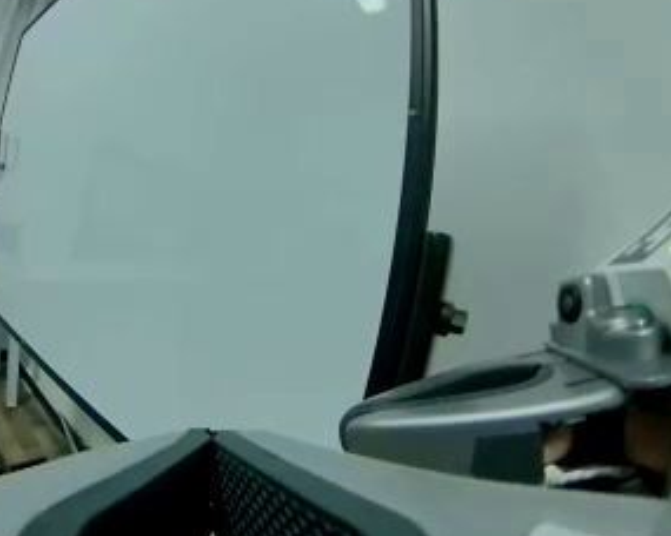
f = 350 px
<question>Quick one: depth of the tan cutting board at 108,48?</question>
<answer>I can't answer that: there isn't a tan cutting board in the photo.</answer>
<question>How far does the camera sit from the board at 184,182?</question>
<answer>369 millimetres</answer>
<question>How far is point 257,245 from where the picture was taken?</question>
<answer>327 millimetres</answer>
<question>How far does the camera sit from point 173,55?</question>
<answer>391 millimetres</answer>
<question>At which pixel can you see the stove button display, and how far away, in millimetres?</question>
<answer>This photo doesn't show any stove button display.</answer>
